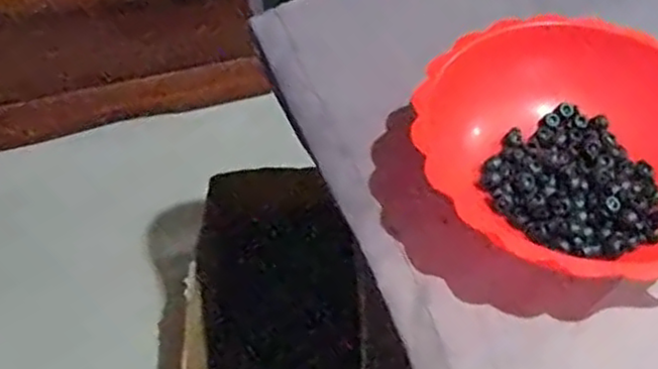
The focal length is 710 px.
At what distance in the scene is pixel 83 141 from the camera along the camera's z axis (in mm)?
1386

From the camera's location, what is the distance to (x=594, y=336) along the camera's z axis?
17.90 inches

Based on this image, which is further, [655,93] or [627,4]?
[627,4]

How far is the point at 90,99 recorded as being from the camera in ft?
4.521

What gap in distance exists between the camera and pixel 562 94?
570 millimetres

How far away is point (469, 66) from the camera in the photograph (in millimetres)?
557

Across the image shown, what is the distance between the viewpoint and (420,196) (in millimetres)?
529

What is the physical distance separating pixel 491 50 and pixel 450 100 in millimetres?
55

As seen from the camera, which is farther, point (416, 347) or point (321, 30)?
point (321, 30)

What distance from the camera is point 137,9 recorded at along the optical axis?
1.252 meters

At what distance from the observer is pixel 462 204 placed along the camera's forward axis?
45.2 centimetres

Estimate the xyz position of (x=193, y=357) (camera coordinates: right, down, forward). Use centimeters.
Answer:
(-16.5, 21.7, 91.2)

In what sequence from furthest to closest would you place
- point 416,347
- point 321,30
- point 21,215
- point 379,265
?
1. point 21,215
2. point 321,30
3. point 379,265
4. point 416,347

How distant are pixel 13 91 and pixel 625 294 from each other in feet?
3.764

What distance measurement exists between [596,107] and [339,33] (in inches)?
10.39

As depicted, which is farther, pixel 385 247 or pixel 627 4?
pixel 627 4

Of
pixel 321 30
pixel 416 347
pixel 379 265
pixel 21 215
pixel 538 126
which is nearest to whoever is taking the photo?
pixel 416 347

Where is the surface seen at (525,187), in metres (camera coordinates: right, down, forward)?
(0.149, 0.002, 0.519)

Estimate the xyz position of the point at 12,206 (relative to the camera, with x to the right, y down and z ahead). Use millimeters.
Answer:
(-519, 40, 1293)

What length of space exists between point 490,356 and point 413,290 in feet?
0.232

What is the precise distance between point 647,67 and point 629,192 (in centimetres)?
10.5

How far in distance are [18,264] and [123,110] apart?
1.076ft

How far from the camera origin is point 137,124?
1375 mm
